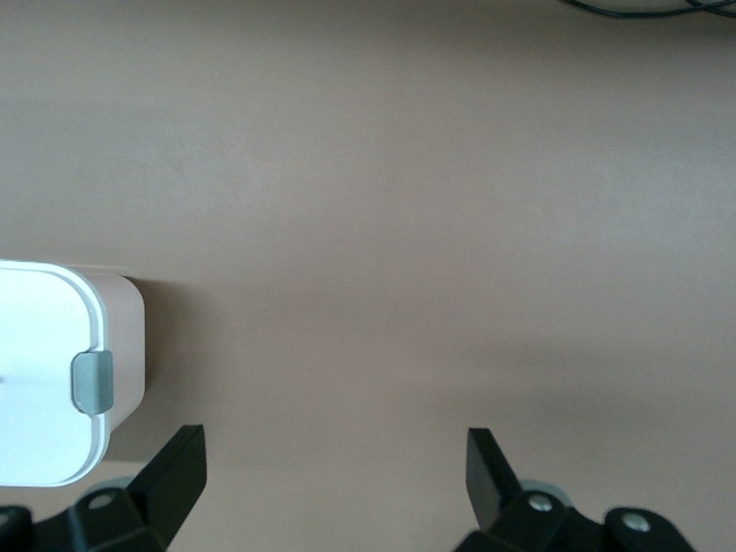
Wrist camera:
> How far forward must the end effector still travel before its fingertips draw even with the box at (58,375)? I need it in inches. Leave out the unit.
11.1
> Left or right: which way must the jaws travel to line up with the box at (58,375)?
left
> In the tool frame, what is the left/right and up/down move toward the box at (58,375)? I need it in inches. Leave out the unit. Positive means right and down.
[-12.0, 2.9]
